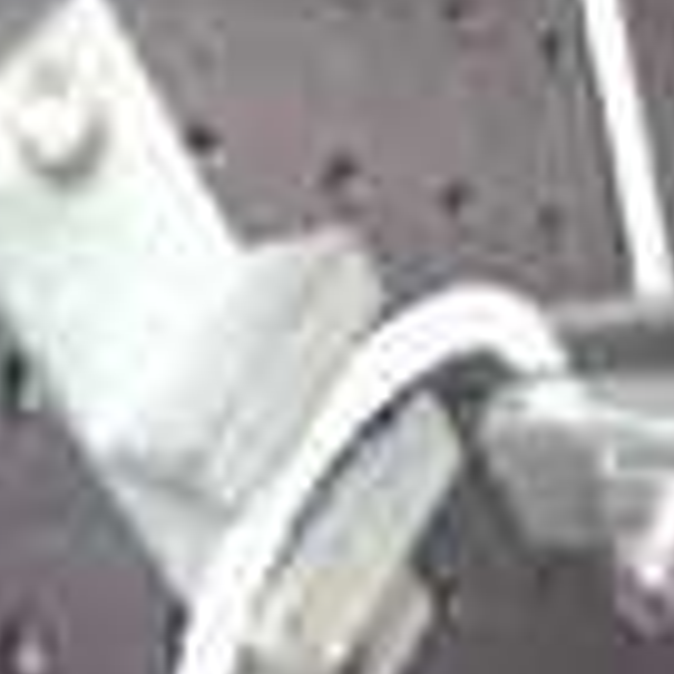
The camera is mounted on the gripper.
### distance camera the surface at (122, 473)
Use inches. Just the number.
4.9

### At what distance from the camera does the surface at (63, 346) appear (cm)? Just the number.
12.2

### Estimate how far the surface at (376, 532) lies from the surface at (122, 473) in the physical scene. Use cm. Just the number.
3.2

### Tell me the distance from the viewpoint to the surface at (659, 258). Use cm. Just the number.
19.7

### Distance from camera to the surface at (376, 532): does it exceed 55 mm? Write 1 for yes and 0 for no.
1

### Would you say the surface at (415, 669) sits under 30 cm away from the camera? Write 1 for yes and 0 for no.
1

